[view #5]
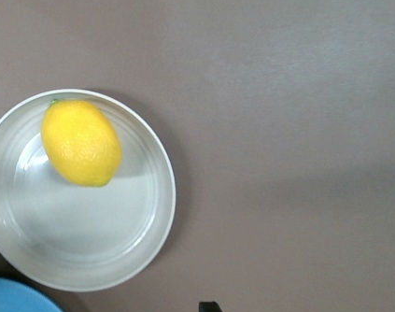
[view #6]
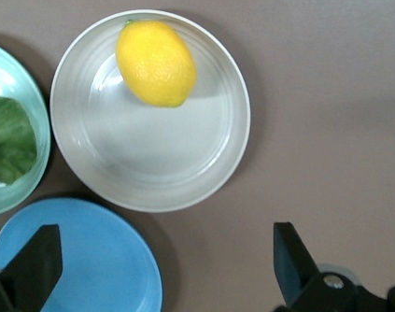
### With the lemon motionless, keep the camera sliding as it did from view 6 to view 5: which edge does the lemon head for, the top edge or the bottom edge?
the bottom edge

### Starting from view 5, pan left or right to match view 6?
left

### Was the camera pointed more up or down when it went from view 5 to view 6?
down

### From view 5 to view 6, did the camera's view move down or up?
down

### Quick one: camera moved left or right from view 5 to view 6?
left

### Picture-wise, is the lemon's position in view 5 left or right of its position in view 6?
left

